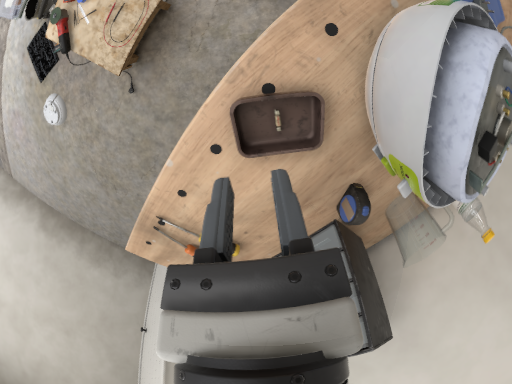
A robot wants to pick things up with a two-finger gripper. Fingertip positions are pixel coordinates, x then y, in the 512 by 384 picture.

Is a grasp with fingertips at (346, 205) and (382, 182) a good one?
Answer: No

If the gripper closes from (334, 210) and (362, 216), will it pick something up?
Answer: Yes

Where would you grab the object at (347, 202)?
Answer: [[336, 217], [371, 197]]

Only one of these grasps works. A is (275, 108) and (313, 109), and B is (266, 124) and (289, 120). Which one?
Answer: B

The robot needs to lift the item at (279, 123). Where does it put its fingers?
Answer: [[266, 118], [288, 118]]

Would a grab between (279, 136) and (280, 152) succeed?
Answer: Yes

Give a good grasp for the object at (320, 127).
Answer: [[280, 107], [283, 75]]

